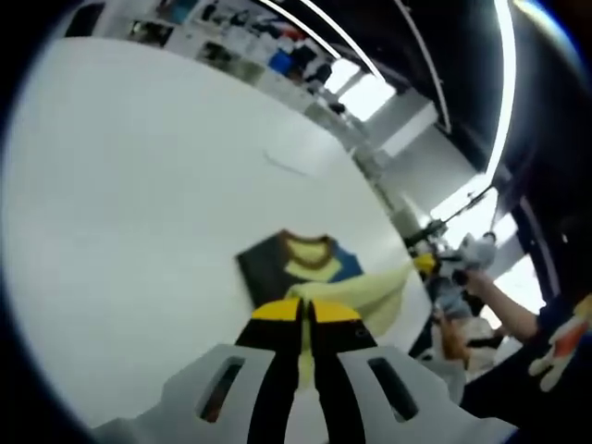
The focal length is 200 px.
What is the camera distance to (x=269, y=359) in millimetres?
57

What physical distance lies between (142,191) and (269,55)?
2.370 metres

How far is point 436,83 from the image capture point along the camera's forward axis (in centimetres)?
237.6

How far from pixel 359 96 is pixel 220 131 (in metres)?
6.662

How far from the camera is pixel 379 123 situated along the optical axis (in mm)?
3990

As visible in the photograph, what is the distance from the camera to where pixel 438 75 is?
7.696ft

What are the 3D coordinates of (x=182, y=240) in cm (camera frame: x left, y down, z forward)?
(15.2, 3.0, 21.3)

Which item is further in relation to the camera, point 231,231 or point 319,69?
point 319,69

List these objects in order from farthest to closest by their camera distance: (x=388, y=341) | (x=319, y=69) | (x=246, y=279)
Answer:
(x=319, y=69) > (x=388, y=341) > (x=246, y=279)

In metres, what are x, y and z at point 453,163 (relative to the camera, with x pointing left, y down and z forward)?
(-3.842, -1.357, 3.821)

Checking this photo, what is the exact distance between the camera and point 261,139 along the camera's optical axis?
1.683 feet

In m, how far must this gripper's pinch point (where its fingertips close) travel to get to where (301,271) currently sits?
0.196

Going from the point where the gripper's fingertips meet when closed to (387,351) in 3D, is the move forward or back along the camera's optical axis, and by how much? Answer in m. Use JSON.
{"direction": "back", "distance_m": 0.067}

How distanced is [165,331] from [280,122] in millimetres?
753

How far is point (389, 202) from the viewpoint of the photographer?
198.04 inches

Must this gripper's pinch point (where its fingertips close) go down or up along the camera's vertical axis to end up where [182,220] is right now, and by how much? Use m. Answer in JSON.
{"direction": "up", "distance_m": 0.045}

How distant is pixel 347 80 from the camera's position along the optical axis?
18.952 ft

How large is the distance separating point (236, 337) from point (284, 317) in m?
0.147

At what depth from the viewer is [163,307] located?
0.149 m

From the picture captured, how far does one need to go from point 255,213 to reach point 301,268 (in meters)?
0.122

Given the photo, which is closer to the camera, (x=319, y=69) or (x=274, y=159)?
(x=274, y=159)

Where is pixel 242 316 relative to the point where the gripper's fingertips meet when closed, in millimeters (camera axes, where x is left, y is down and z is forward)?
(70, 70, 82)

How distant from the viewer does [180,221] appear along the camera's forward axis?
0.734 ft

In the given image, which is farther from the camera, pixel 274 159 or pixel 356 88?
pixel 356 88

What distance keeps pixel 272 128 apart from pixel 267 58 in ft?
6.281

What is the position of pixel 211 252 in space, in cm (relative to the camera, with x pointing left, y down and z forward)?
(12.0, 4.7, 23.4)

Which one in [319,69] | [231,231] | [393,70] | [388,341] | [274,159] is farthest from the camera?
[393,70]
